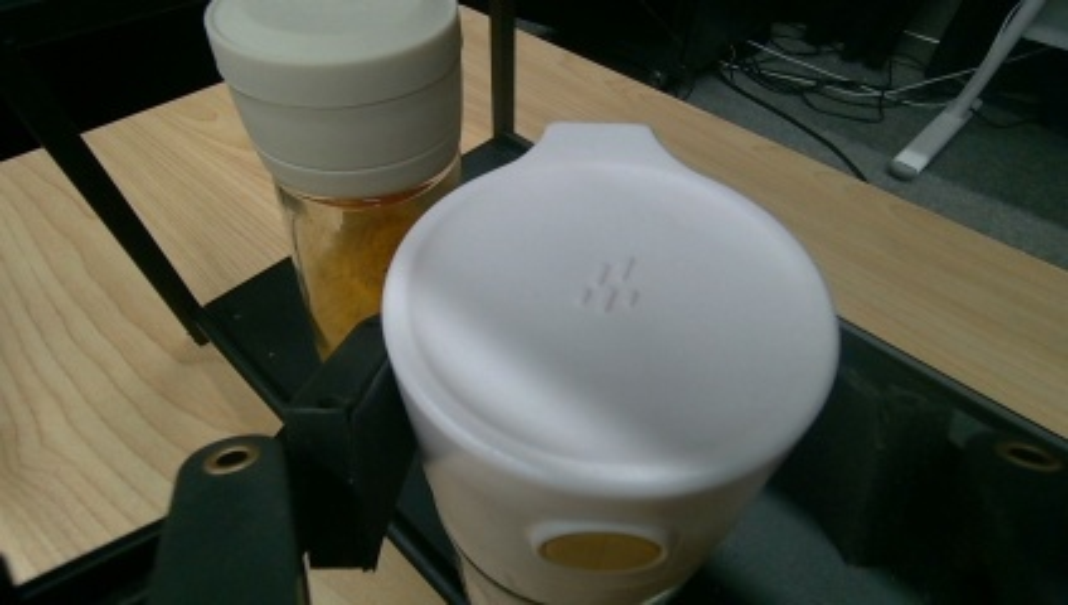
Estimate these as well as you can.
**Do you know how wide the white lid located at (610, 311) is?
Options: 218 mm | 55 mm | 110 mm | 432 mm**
55 mm

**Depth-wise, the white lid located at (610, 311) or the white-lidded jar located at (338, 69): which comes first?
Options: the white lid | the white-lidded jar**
the white lid

